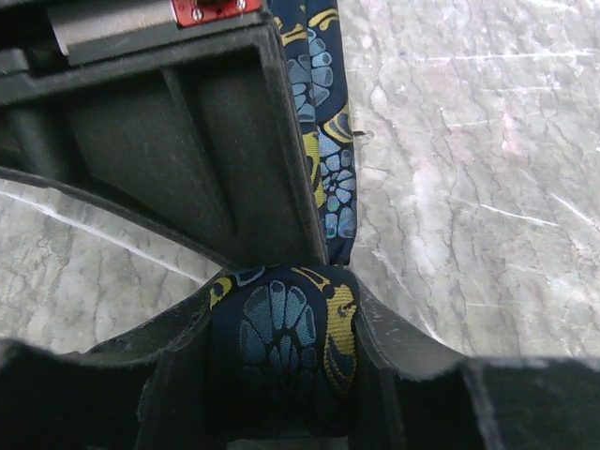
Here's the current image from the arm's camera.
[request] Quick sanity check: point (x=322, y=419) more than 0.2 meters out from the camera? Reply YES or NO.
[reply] NO
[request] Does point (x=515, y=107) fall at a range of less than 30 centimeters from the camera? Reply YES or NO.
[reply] YES
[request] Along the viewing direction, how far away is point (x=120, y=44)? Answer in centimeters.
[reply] 8.1 centimeters
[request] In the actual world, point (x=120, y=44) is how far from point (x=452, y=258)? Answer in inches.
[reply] 5.2 inches
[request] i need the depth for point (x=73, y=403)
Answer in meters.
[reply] 0.045 meters
